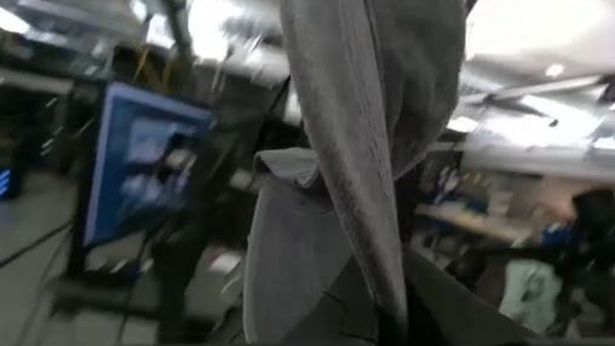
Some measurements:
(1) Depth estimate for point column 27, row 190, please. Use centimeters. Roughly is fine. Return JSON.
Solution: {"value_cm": 531}
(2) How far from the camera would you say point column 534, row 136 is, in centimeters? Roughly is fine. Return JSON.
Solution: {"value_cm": 514}
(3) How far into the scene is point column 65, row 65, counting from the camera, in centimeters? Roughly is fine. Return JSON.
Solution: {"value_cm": 530}
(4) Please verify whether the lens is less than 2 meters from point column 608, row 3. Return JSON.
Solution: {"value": false}
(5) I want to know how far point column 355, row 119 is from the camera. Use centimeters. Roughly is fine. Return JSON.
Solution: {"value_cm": 8}
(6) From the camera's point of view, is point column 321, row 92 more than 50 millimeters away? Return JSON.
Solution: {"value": true}
